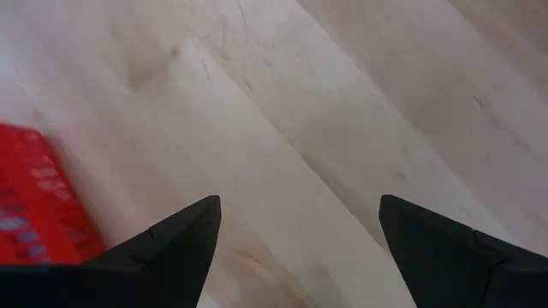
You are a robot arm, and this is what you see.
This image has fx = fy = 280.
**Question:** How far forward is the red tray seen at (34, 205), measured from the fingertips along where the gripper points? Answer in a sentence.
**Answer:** The axial distance from the jaws to the red tray seen at (34, 205) is 10 mm.

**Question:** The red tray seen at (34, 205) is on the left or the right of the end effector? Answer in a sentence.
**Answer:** Relative to my fingers, the red tray seen at (34, 205) is on my left.

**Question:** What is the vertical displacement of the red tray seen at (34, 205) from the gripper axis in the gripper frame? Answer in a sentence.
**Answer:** In the gripper frame, the vertical correction needed to align with the red tray seen at (34, 205) is 7 mm down.

